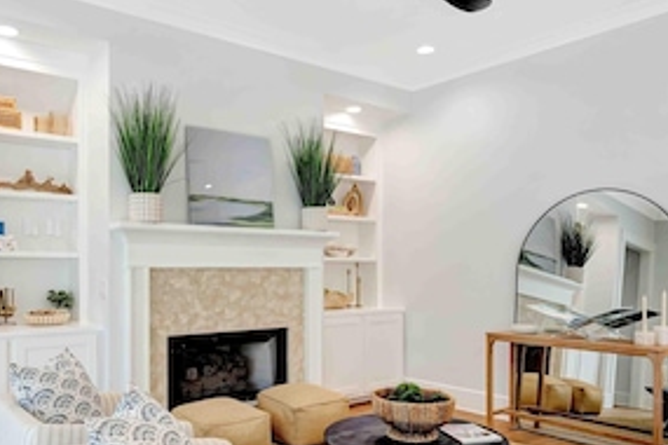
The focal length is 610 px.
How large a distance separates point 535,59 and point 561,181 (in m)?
0.97

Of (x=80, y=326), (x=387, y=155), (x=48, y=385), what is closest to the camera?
(x=48, y=385)

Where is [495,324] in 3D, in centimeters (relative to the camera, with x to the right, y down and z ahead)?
(129, 86, 499)

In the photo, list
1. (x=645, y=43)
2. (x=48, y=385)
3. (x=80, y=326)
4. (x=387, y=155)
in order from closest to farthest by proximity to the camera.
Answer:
(x=48, y=385)
(x=80, y=326)
(x=645, y=43)
(x=387, y=155)

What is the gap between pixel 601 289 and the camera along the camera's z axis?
445 centimetres

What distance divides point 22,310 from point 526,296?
146 inches

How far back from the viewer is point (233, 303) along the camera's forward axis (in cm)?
438

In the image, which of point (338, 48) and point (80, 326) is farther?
point (338, 48)

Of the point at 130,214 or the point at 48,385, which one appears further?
the point at 130,214

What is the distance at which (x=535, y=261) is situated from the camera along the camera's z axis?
4.79 meters

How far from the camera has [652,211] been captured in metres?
4.29

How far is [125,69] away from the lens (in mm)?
4020

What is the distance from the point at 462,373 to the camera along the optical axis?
516 centimetres

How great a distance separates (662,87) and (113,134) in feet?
11.8

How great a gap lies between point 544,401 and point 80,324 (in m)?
3.35

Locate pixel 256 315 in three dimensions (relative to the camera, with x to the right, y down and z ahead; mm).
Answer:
(-601, 720, 4497)

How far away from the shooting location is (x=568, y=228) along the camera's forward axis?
183 inches

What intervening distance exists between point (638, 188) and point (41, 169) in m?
4.09

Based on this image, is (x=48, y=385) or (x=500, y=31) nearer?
(x=48, y=385)

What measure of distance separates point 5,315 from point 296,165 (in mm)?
2397

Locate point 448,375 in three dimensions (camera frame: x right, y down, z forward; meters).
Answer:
(0.98, 1.36, 5.26)

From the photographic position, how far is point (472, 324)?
203 inches

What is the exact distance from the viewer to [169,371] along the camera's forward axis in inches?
160
